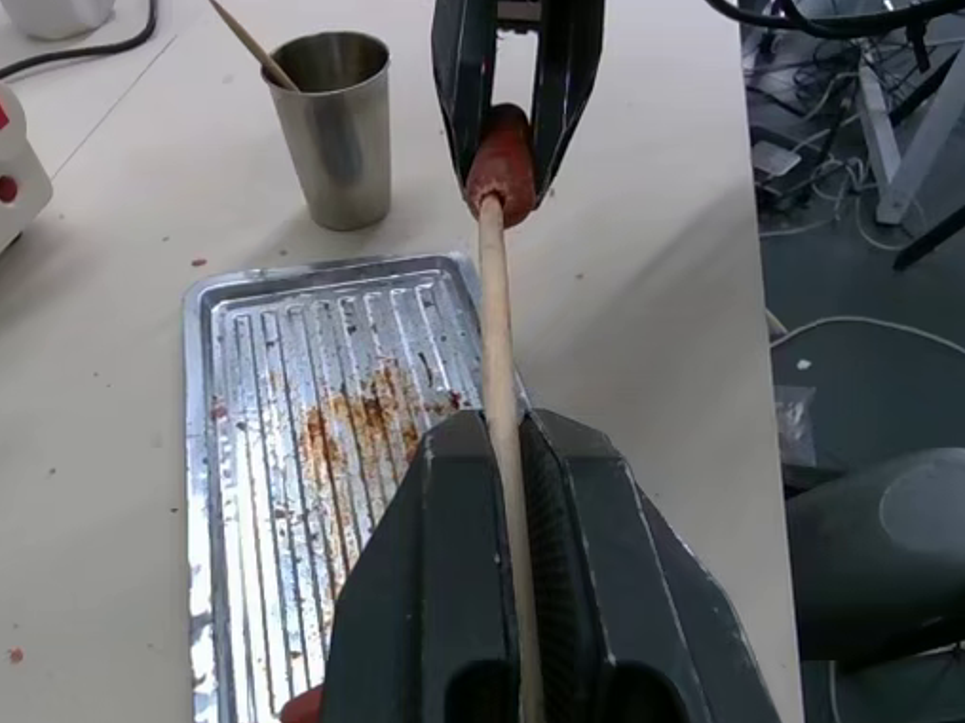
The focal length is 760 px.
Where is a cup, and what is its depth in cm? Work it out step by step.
Position in the image: (329, 128)
Opposite edges: (325, 33), (329, 228)
Size in the image = √((329 − 325)² + (228 − 33)²) = 195 px
Real size ≈ 9.6 cm
Distance = focal length × real size ÷ size in the image = 760 × 9.6 ÷ 195 = 37.4 cm
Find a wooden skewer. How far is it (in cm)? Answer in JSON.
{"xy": [498, 340], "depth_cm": 10.8}
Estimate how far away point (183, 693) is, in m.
0.25
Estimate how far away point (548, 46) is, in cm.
18.5
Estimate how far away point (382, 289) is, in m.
0.37
